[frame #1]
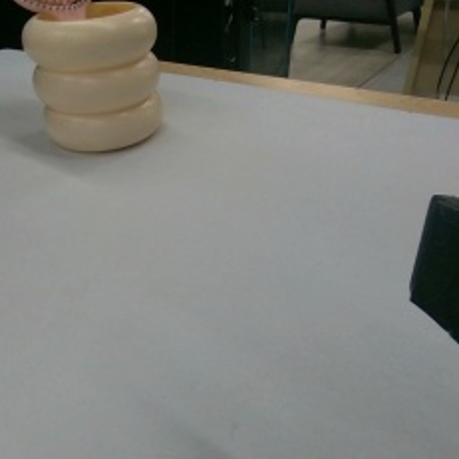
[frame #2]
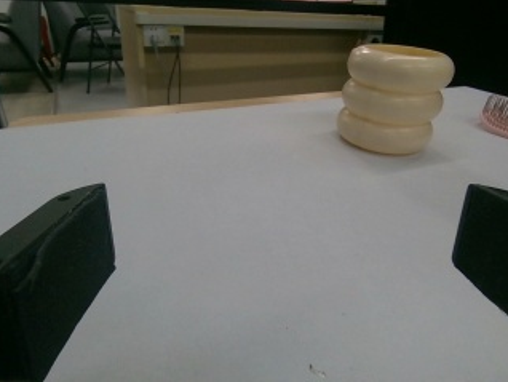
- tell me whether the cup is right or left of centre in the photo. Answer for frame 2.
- right
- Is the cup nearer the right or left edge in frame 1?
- left
